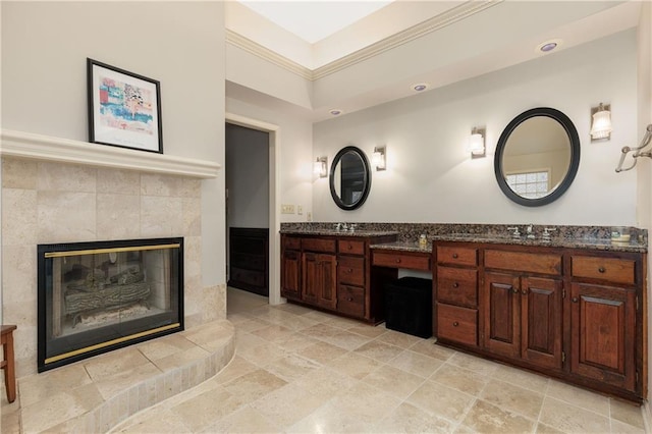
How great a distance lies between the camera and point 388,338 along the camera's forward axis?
2963 millimetres

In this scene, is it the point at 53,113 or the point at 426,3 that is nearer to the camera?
the point at 53,113

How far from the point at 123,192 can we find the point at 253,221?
2455 millimetres

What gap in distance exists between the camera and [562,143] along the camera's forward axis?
2.65 meters

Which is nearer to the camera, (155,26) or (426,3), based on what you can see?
(155,26)

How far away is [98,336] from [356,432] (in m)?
1.89

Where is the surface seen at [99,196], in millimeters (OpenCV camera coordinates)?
(-1636, -151, 2260)

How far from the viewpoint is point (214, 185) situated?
2.98 meters

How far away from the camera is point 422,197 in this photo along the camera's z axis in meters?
3.53

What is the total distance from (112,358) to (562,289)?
10.2 ft

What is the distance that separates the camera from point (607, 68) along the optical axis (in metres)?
2.45

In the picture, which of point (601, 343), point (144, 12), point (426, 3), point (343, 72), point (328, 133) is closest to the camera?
point (601, 343)

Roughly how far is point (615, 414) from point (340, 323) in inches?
86.7

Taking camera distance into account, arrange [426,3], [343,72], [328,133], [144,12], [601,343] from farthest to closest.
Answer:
[328,133] → [343,72] → [426,3] → [144,12] → [601,343]

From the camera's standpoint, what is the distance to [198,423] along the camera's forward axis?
68.6 inches

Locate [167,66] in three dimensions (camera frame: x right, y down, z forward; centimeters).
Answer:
(-132, -125, 261)

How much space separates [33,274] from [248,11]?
3.13 m

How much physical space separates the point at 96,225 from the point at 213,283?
42.6 inches

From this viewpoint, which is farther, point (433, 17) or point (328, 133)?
point (328, 133)

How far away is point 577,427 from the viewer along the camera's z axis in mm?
1700

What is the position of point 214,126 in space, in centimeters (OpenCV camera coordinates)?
(-105, -85, 294)

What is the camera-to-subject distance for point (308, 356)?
2584 mm

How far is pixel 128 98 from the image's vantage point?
7.70 ft
